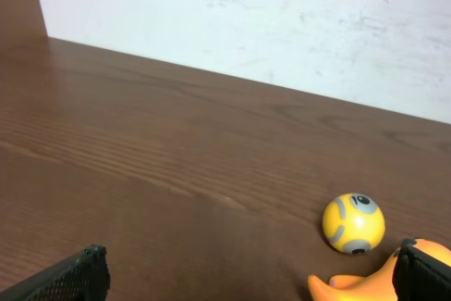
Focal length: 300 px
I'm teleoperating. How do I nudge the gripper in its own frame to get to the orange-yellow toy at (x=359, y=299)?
7.7 cm to the right, 10.4 cm down, 6.9 cm forward

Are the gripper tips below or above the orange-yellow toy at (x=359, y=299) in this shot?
above

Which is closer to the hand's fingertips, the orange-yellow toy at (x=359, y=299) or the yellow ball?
the orange-yellow toy

